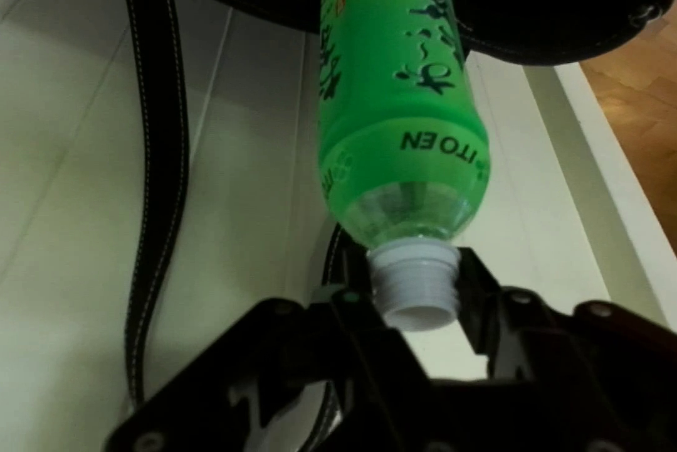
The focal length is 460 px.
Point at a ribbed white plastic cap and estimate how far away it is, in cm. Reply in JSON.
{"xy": [412, 262], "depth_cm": 14.7}
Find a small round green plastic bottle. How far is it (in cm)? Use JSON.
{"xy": [404, 157], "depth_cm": 15.3}
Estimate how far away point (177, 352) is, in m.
0.275
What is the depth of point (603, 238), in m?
0.495
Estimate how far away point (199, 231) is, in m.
0.327
